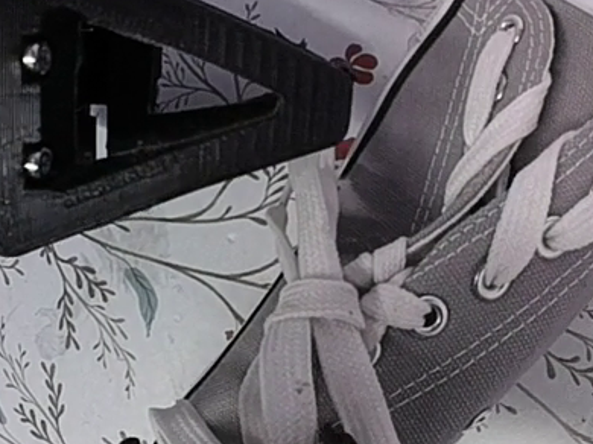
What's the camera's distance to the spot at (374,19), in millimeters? approximately 173 millimeters
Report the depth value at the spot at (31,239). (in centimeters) approximately 9.5 centimeters
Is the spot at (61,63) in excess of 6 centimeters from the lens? yes
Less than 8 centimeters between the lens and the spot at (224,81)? no
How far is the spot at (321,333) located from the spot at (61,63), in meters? approximately 0.074 meters
